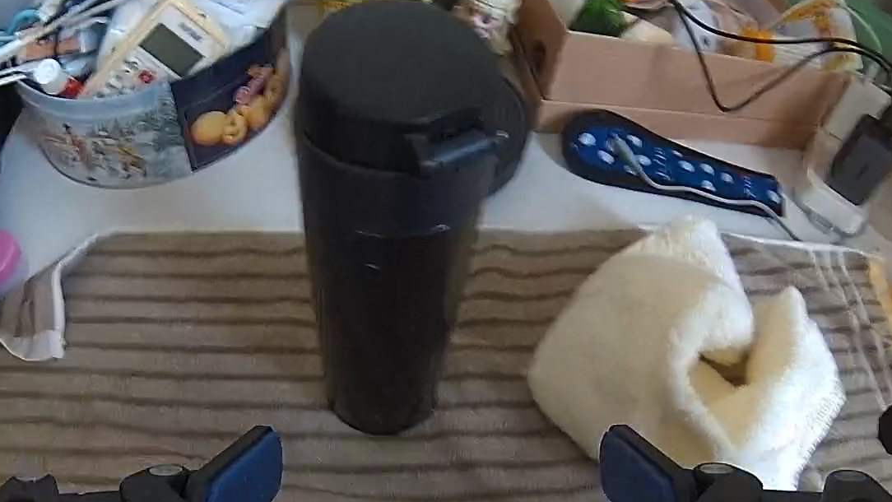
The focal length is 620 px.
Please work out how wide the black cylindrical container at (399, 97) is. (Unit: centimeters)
Roughly 5.6 cm.
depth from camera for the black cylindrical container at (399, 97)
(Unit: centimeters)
Roughly 15.2 cm.
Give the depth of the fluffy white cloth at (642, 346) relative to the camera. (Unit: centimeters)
Roughly 28.6 cm.
